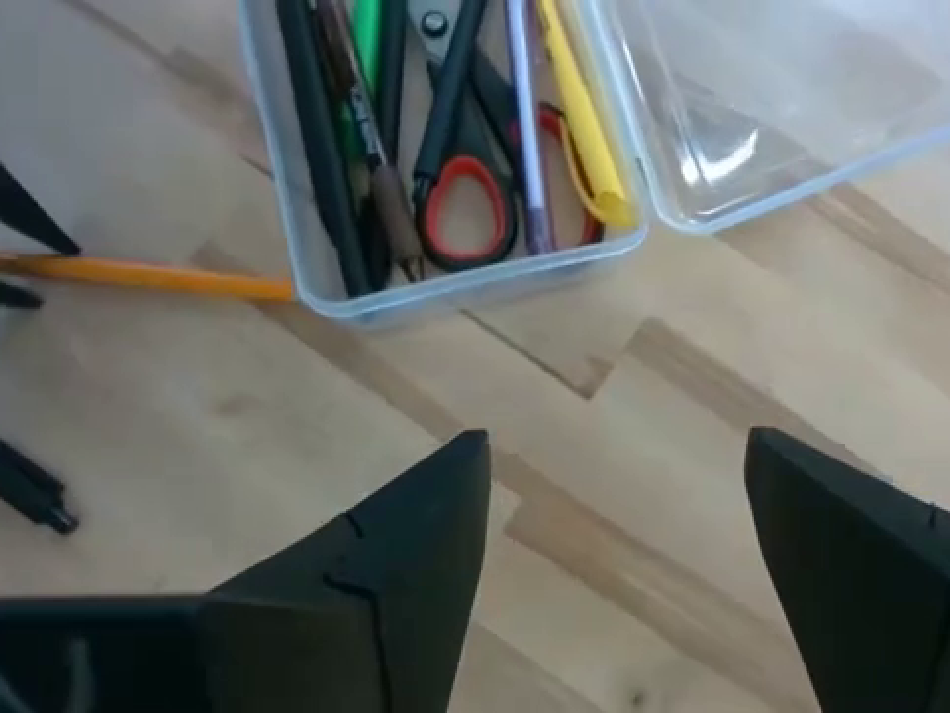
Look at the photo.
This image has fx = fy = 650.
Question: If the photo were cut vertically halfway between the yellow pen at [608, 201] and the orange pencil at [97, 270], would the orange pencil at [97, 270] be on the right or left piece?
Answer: left

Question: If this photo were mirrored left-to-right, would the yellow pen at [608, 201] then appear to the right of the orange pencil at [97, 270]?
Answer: no

